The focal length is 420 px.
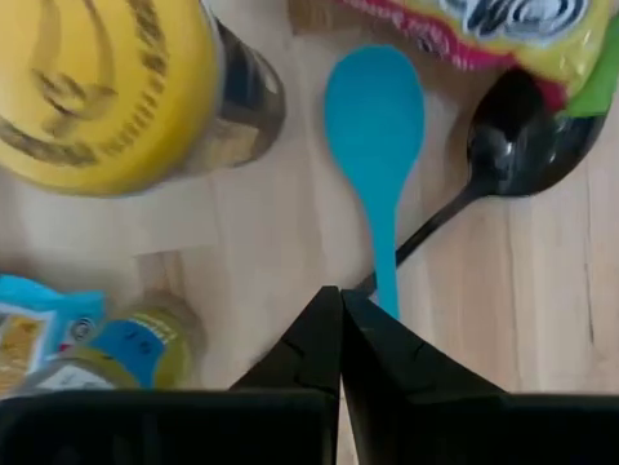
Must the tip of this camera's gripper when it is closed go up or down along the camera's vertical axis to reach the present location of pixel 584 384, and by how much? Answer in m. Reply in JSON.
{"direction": "down", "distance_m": 0.049}

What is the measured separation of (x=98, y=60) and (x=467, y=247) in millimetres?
155

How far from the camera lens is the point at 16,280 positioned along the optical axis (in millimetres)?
185

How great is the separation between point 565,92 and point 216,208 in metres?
0.135

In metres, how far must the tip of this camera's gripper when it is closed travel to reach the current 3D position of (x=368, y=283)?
0.077

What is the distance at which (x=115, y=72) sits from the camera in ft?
0.227

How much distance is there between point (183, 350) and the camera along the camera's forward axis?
174 millimetres

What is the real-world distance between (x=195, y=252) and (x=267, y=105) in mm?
81

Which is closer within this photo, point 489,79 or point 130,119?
point 130,119

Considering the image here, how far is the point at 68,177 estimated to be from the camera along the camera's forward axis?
7.4 cm

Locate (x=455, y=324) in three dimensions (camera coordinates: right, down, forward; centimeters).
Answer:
(6.5, 4.1, 18.6)

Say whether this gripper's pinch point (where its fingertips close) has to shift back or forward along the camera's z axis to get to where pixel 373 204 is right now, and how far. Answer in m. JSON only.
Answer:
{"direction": "forward", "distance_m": 0.058}

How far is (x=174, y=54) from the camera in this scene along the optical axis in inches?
2.72

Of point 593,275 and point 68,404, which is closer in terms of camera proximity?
point 68,404

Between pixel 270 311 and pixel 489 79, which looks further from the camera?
pixel 270 311

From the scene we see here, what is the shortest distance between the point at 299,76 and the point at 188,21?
106mm

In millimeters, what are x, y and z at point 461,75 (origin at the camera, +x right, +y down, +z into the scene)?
(60, -62, 165)

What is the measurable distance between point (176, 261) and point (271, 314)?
1.98 inches

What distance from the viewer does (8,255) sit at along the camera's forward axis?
19.9cm

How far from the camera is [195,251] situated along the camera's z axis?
19.0 centimetres

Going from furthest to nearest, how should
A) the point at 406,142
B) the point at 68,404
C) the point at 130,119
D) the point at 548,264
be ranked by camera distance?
the point at 548,264 → the point at 406,142 → the point at 130,119 → the point at 68,404

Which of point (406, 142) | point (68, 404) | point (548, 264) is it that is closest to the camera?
point (68, 404)

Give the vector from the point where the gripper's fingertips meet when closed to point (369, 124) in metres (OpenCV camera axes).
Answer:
(0.014, -0.059, 0.047)

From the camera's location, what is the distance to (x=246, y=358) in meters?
0.199

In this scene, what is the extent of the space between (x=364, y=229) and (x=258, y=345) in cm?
7.4

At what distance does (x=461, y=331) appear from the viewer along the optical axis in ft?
0.613

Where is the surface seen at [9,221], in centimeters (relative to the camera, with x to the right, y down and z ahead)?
(-14.3, -0.5, 19.6)
